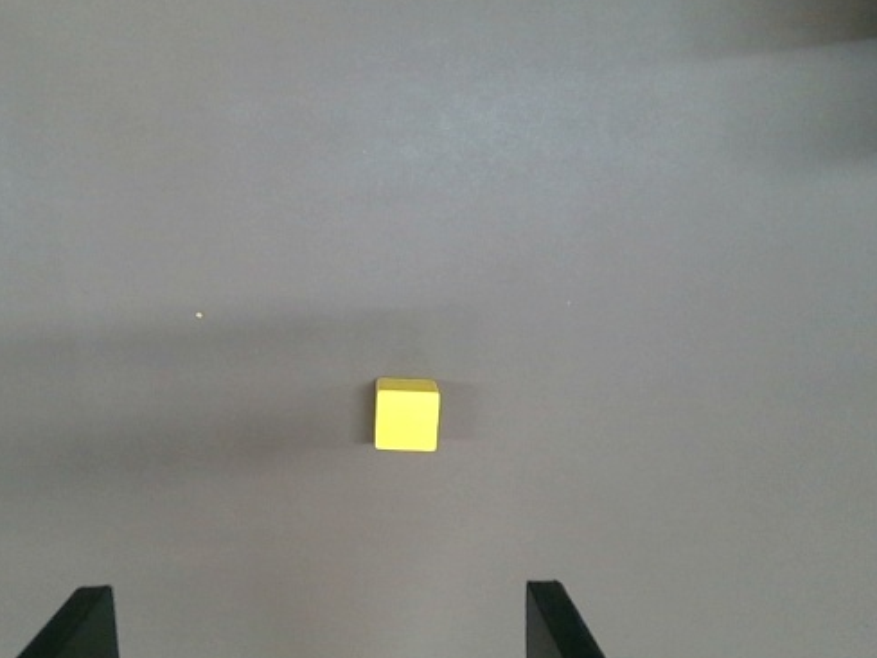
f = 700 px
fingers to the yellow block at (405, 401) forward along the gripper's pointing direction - 381 millimeters
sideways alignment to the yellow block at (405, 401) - 44 millimeters to the right
